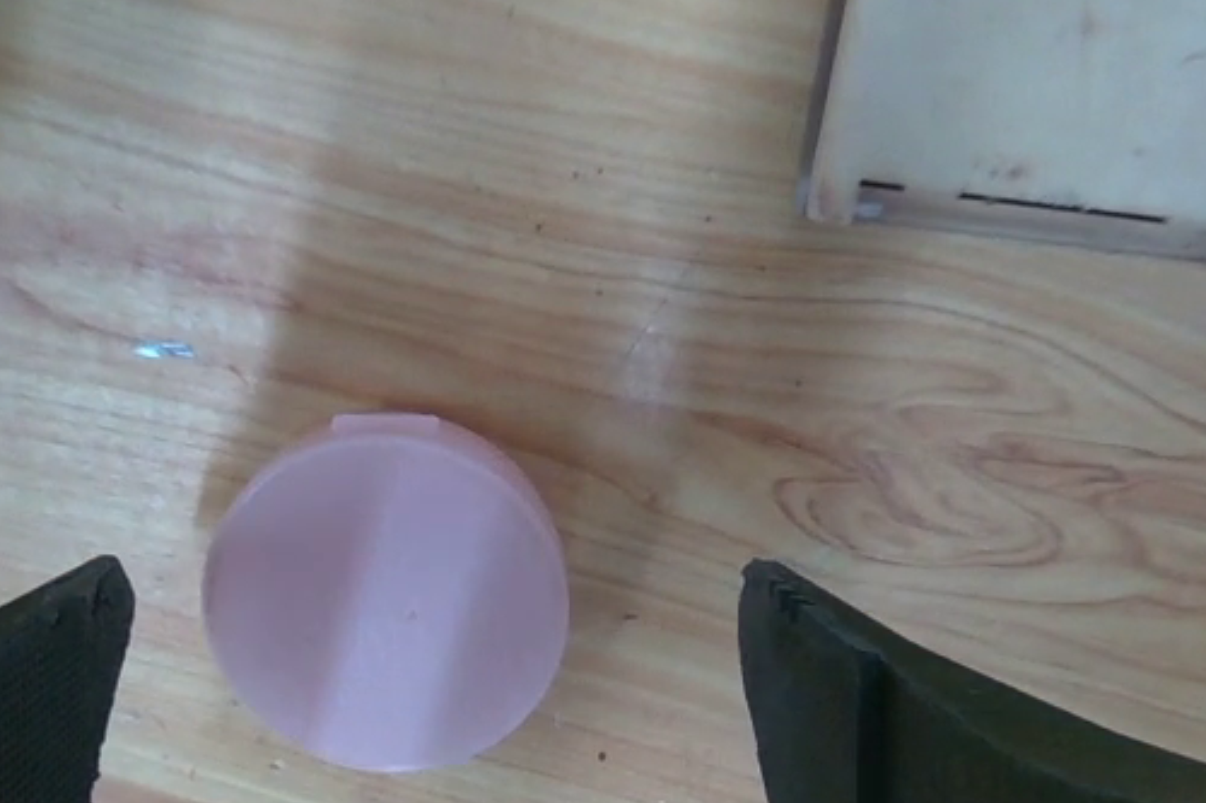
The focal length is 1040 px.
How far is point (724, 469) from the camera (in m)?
0.162
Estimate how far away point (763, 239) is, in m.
0.152
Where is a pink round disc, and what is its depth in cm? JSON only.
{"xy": [384, 575], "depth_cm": 15.1}
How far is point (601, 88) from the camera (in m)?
0.147
